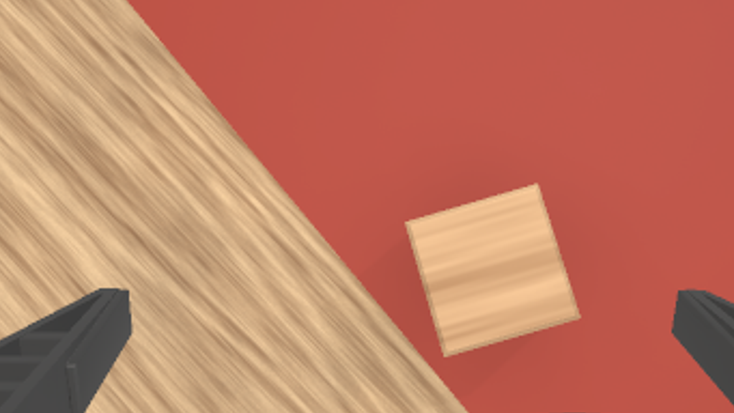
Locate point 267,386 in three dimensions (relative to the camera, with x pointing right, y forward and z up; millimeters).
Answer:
(-31, 231, -56)

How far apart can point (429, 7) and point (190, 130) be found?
0.089m

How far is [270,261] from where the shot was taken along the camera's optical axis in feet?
0.773

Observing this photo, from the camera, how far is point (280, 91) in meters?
0.240

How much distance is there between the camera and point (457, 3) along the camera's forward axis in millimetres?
238

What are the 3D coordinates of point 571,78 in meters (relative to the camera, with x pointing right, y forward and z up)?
(0.066, 0.232, 0.041)

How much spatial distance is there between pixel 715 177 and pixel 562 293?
0.075m

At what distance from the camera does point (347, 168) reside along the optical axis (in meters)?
0.235

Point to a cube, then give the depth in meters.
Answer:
(491,269), 0.191 meters

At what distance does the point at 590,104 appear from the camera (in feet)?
0.756

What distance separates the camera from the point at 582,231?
8.90 inches

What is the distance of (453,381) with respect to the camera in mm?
225

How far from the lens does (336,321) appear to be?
0.231 metres
